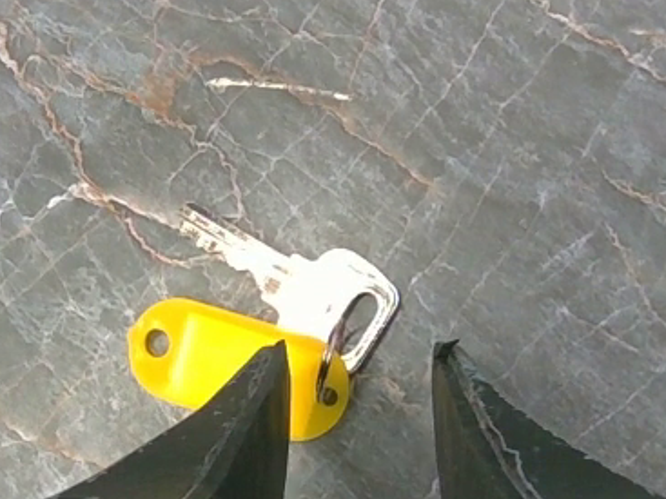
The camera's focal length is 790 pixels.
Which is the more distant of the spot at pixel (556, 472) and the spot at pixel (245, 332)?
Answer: the spot at pixel (245, 332)
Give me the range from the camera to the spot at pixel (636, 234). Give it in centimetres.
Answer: 16.0 cm
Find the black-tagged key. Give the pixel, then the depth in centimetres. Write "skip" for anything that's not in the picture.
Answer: skip
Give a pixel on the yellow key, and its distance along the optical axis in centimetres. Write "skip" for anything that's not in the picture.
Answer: (204, 352), 16.5 cm
